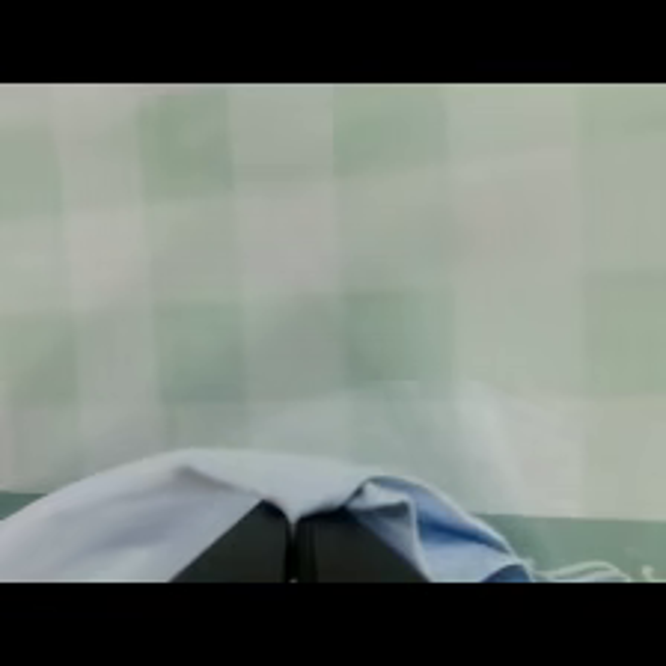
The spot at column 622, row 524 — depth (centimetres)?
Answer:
21.6 cm
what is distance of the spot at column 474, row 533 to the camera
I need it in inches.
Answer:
9.0 in
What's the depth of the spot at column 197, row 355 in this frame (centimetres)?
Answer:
26.7 cm
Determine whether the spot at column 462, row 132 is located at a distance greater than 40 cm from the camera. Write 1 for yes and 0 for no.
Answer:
0
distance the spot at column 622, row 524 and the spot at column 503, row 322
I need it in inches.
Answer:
2.9 in
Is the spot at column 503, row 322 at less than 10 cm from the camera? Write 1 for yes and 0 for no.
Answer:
0
